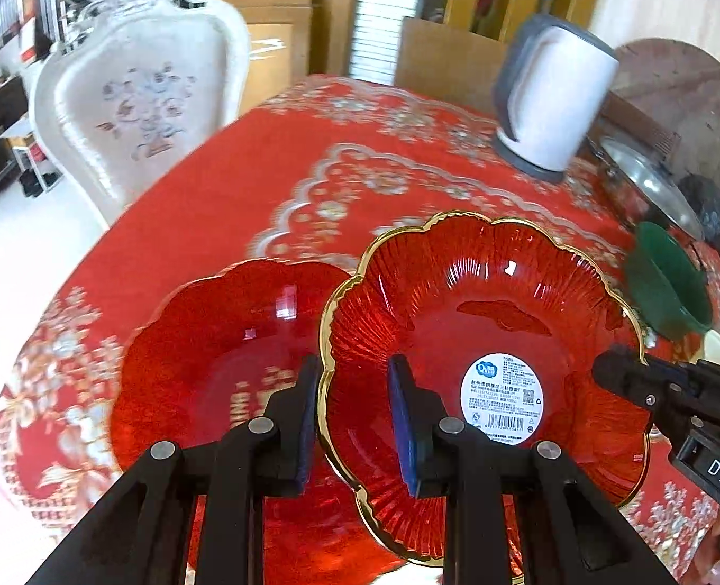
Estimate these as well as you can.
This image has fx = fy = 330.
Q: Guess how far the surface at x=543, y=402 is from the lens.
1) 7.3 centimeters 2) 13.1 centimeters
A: 2
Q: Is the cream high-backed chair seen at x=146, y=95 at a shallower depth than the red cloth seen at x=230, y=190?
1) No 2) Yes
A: 1
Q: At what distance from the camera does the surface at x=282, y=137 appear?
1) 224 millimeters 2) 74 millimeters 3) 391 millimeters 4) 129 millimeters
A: 3
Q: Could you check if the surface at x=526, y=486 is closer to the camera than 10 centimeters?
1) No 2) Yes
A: 2
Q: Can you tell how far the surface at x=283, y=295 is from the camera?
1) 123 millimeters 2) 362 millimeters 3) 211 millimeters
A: 3
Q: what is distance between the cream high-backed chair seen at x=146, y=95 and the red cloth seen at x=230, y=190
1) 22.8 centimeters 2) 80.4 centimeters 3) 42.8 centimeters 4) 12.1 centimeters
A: 3
